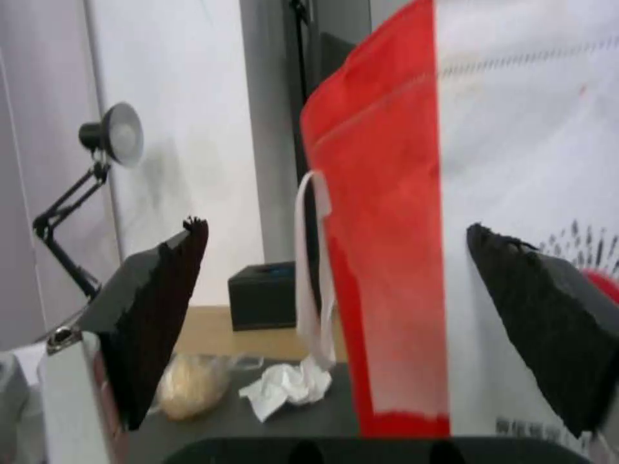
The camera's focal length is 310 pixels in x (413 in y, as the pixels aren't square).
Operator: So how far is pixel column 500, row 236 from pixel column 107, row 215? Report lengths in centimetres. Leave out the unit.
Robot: 119.5
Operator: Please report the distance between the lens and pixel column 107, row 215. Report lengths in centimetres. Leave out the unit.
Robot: 104.2
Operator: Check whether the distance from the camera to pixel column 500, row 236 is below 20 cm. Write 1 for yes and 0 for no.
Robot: 1
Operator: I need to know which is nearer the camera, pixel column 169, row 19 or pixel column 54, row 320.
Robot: pixel column 169, row 19
